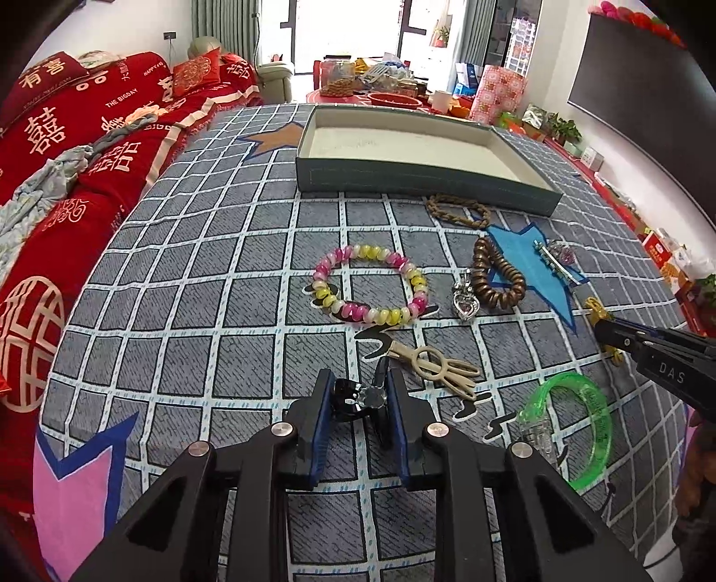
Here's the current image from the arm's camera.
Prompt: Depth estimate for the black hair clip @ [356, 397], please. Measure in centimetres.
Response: 11.5 cm

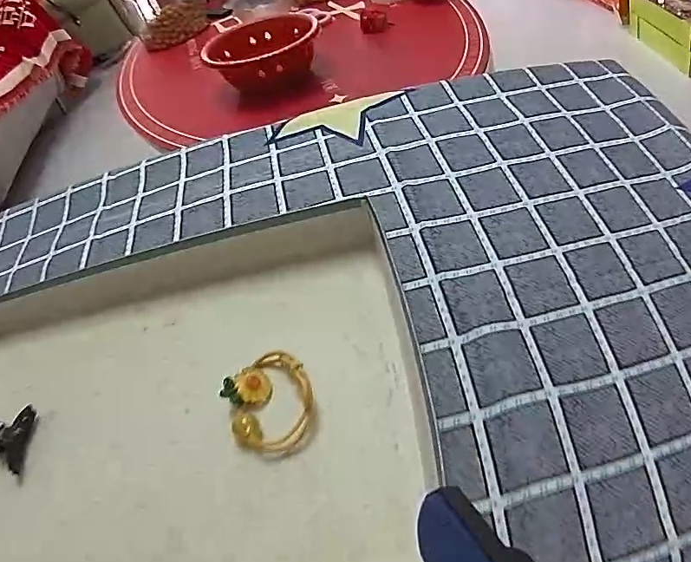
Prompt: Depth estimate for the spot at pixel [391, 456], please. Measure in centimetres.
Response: 23.1 cm

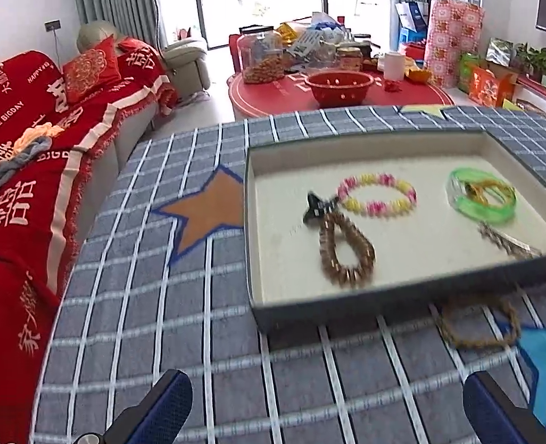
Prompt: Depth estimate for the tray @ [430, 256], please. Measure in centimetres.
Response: 23.2 cm

